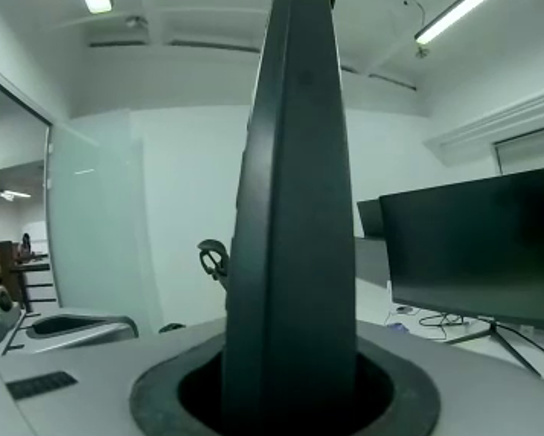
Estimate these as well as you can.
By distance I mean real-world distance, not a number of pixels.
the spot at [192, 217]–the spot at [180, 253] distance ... 0.39 meters.
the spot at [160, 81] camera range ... 2.32 meters.
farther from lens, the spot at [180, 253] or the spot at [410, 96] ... The spot at [410, 96].
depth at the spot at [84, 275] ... 1.90 meters.
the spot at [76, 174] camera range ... 1.92 meters.
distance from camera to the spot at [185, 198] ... 2.29 meters.
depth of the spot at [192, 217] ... 2.30 meters.
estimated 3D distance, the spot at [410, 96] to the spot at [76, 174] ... 4.90 meters.
